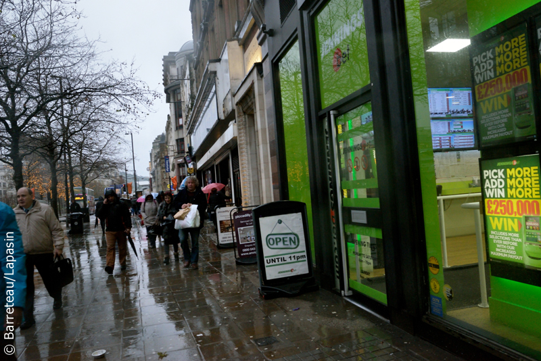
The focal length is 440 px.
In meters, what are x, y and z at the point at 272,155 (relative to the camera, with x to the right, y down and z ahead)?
(0.04, -0.64, 11.12)

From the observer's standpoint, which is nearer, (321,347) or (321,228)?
(321,347)

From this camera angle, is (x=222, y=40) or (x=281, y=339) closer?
(x=281, y=339)

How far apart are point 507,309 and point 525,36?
223cm

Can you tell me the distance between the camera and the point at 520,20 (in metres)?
3.29

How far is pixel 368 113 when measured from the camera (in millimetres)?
5289

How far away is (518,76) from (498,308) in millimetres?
2000

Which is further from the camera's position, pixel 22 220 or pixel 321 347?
pixel 22 220

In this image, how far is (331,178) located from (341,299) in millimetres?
1674

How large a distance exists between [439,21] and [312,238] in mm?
4238

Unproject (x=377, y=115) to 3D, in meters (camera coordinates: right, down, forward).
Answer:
(1.18, -0.72, 4.86)

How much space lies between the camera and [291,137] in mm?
8070

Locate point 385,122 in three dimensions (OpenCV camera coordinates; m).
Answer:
(1.24, -0.62, 4.74)

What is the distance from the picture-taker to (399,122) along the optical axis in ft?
14.8

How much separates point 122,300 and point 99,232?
59.6ft

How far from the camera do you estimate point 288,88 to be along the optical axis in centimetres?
808

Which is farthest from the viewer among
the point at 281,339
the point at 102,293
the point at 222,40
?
the point at 222,40

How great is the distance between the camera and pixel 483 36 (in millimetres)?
3686

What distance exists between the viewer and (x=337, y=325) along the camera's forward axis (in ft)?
16.1

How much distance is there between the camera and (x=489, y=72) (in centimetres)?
365

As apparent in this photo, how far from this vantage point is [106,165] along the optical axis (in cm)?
4475

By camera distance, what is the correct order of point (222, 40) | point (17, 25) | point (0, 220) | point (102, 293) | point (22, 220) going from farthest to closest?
1. point (222, 40)
2. point (17, 25)
3. point (102, 293)
4. point (22, 220)
5. point (0, 220)

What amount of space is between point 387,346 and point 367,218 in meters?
1.59
